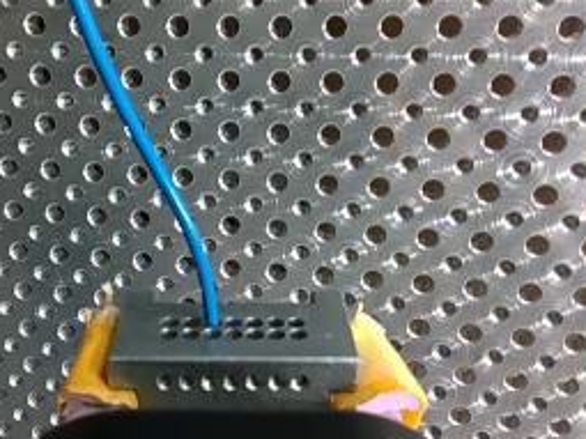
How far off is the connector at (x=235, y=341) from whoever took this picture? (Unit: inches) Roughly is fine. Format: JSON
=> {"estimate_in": 5}
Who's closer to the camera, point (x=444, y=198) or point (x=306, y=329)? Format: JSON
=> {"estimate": "point (x=306, y=329)"}
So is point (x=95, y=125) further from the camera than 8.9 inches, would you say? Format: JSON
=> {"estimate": true}
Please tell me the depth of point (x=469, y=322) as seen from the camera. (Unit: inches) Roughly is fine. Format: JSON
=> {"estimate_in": 11}
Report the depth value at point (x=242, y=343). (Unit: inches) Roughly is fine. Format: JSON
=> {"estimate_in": 5}
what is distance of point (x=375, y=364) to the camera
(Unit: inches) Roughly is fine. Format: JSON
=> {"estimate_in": 5}
